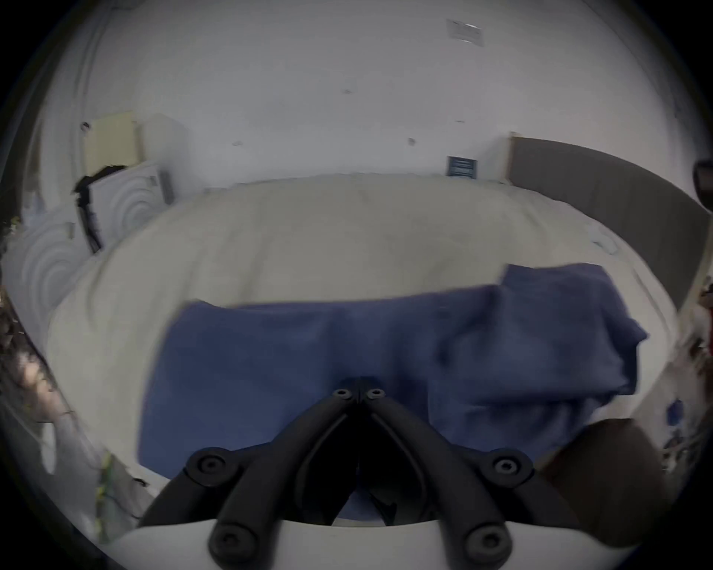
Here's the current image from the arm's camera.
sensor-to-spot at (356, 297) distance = 19.6 centimeters
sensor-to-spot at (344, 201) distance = 43.2 centimeters
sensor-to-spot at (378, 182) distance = 62.8 centimeters
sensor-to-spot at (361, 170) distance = 103.5 centimeters
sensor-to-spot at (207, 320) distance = 16.7 centimeters
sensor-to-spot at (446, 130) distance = 87.5 centimeters
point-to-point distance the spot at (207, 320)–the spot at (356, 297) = 14.6 centimeters
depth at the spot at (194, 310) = 17.6 centimeters
